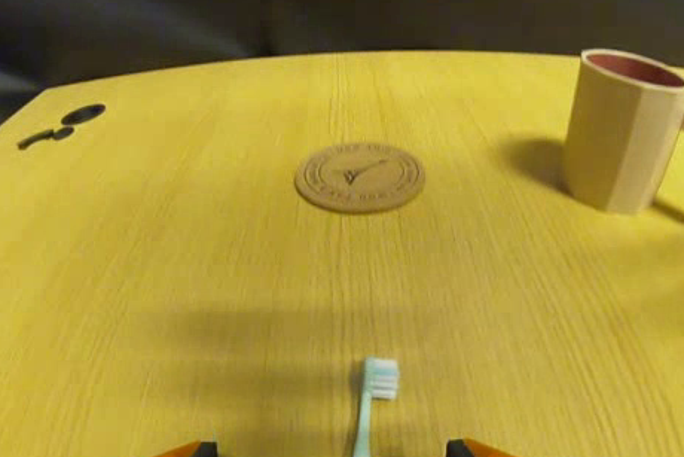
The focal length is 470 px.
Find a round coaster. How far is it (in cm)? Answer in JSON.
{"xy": [362, 179], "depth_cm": 32.9}
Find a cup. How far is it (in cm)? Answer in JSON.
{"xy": [632, 112], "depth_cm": 22.9}
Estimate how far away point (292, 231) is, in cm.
28.9
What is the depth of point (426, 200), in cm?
30.6
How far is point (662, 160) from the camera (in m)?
0.247
